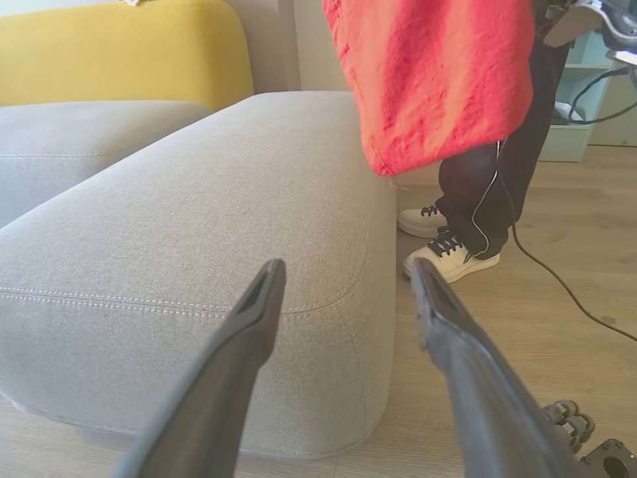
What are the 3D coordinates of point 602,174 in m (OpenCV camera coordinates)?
(1.284, -0.290, 1.312)

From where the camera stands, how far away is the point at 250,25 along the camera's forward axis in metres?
1.264

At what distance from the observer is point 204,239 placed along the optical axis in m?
0.390

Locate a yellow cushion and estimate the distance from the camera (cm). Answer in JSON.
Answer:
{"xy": [101, 52], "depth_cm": 115.1}

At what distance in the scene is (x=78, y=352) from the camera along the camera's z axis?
1.258ft

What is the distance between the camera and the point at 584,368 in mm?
601

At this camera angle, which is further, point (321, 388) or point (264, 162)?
point (264, 162)

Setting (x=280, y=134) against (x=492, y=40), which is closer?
(x=492, y=40)

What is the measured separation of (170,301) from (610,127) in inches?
82.97

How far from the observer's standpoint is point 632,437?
48.4 cm

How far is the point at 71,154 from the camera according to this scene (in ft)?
2.593

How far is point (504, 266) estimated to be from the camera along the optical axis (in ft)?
2.875

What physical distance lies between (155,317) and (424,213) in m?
0.847

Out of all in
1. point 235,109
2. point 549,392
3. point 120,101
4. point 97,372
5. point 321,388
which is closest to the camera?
point 321,388

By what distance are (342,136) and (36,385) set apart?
0.618m

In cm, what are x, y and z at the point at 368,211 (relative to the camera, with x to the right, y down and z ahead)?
(7.2, -4.0, 46.7)

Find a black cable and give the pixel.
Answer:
[598, 320]

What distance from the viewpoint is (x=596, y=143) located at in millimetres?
1538

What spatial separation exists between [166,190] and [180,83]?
2.793 feet
